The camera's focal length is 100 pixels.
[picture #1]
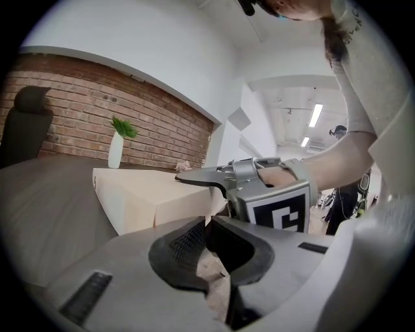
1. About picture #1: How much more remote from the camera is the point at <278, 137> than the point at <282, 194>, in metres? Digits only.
4.08
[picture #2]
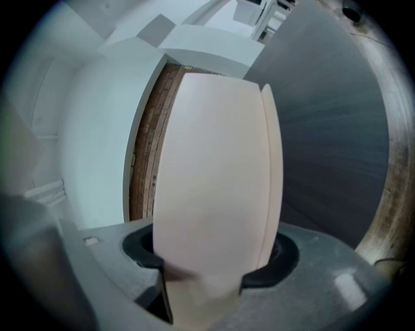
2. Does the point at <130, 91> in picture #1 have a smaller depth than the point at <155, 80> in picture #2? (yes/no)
Yes
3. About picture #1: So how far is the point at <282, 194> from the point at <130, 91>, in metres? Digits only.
1.01
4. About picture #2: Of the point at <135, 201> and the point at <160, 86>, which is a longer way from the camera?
point at <135, 201>
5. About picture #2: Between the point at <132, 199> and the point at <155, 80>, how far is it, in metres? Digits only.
1.14
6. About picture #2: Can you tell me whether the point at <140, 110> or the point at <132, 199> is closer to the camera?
point at <140, 110>
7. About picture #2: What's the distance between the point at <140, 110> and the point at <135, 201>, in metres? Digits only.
0.86
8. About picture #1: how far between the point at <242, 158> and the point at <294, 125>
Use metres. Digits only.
2.86
